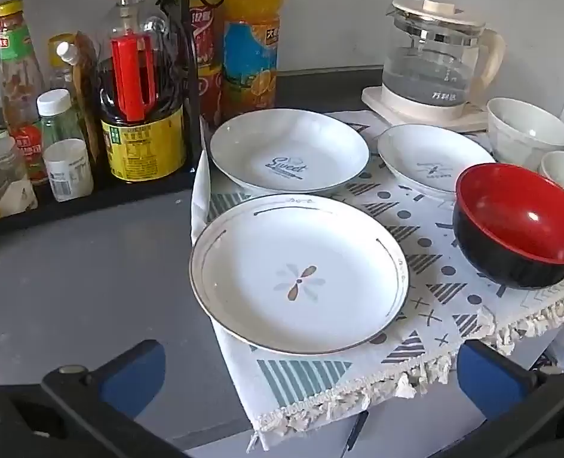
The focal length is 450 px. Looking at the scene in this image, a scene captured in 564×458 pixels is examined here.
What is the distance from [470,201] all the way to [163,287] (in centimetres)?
33.8

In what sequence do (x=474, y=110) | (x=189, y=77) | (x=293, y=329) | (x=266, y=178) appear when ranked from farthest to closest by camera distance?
(x=474, y=110), (x=266, y=178), (x=189, y=77), (x=293, y=329)

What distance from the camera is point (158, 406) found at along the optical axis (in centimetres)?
32.6

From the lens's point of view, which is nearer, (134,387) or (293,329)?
(134,387)

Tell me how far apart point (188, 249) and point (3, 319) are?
211 millimetres

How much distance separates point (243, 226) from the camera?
0.460 metres

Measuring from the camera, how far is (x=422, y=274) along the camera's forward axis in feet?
1.460

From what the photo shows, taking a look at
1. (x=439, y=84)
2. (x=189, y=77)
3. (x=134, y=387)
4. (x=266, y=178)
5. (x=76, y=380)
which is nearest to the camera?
(x=76, y=380)

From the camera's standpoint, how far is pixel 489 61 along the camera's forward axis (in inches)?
26.57

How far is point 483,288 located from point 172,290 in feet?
1.041

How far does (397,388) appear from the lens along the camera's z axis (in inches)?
14.58

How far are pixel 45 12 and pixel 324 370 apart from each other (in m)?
0.562

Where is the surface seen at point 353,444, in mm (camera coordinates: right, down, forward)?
(87, 271, 508)

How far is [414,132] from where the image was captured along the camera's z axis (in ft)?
2.054

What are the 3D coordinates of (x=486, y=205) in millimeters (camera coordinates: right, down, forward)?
(235, -29, 478)

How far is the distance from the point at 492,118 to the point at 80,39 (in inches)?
22.38

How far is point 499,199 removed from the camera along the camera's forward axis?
480mm

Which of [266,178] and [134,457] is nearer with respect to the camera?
[134,457]

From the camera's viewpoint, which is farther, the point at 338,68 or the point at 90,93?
the point at 338,68

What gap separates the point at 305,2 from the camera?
65.3 centimetres

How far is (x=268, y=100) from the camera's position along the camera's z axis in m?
0.647

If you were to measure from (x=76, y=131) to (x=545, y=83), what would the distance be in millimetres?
1145

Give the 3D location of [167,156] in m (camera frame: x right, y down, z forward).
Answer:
(-0.132, -0.083, 0.499)
